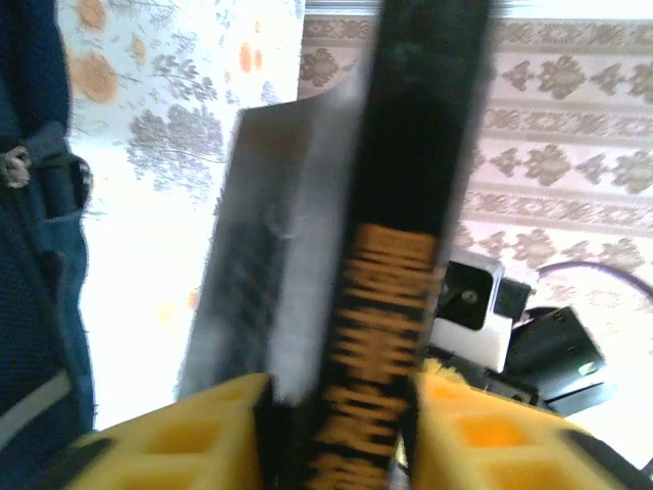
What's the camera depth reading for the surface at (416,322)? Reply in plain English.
Maybe 7.9 cm.
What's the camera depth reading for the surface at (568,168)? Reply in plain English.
Maybe 64.9 cm.
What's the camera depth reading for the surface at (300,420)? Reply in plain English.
Maybe 8.4 cm.
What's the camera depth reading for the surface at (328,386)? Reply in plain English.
Maybe 8.2 cm.
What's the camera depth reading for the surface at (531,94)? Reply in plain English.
Maybe 64.8 cm.
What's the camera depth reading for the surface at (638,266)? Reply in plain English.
Maybe 64.6 cm.
